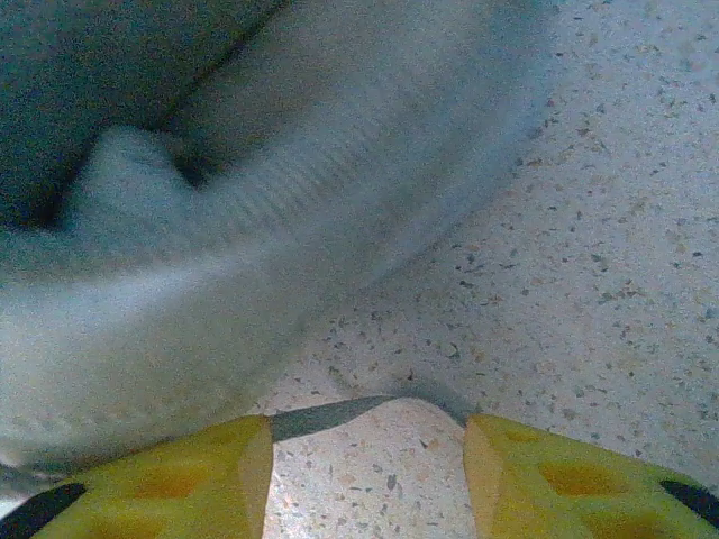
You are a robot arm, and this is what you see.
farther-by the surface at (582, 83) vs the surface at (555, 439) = 0.056 m
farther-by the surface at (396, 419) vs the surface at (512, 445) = 0.065 m
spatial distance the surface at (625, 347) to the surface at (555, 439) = 0.066 m
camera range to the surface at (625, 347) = 0.127 m
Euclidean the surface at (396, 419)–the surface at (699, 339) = 0.091 m
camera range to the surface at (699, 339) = 0.123 m
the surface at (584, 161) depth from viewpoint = 0.132 m
